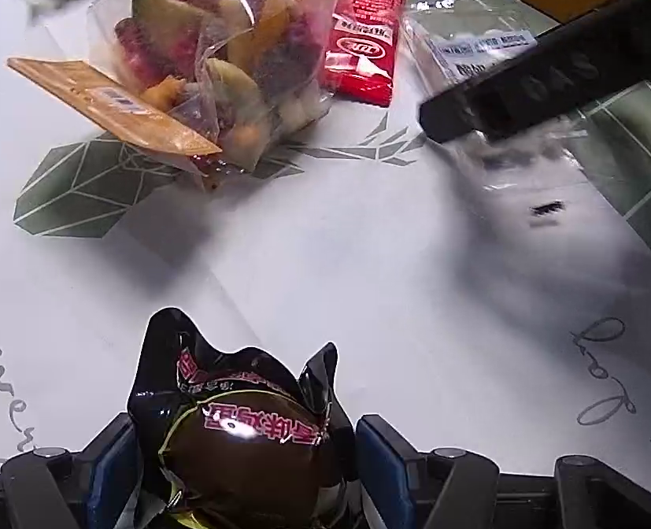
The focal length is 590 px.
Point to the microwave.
There isn't a microwave in this view.
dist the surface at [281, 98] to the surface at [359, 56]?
About 66 mm.
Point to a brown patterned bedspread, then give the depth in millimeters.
I'd need a view that shows the brown patterned bedspread, and this one doesn't.
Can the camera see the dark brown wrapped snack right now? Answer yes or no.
Yes.
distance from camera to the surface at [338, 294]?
About 191 mm.
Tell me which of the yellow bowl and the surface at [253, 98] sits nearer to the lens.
I don't see any yellow bowl in this image.
